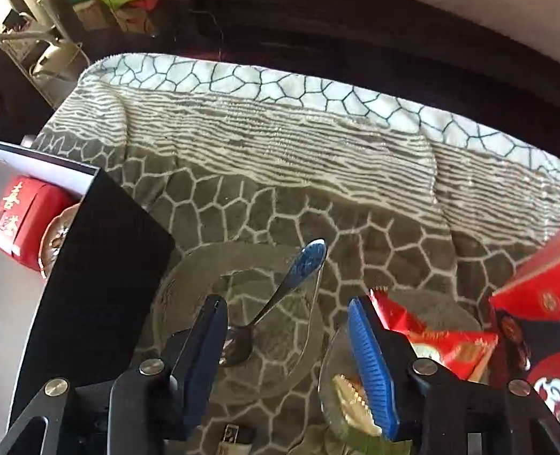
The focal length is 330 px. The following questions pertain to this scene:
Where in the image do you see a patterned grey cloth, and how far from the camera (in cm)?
(287,176), 30.2 cm

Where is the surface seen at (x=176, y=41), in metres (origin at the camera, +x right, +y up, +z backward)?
(-0.362, 0.647, -0.999)

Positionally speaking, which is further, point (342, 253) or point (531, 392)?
point (342, 253)

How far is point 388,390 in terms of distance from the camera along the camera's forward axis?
0.234ft

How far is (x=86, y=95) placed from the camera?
356 mm

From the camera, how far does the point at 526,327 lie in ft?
0.422

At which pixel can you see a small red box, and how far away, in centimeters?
(25, 219), 22.1 centimeters

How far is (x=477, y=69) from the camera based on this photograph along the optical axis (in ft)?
2.084

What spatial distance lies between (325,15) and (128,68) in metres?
0.552

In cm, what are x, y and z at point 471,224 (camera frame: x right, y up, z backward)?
(17.0, 0.3, -26.4)

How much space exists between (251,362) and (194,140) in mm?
221

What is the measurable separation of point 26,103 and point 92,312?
30.86 inches

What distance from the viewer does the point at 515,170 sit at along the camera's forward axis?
0.277 meters

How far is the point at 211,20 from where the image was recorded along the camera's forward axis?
850mm

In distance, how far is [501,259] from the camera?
0.249 metres

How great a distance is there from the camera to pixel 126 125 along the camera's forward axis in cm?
32.6

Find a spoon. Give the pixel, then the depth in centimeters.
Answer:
(239, 344), 24.7 centimeters

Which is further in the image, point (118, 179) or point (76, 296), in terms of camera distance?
point (118, 179)

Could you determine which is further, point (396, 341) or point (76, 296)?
point (76, 296)

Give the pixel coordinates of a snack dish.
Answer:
(357,401)

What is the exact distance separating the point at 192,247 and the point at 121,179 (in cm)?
10.6
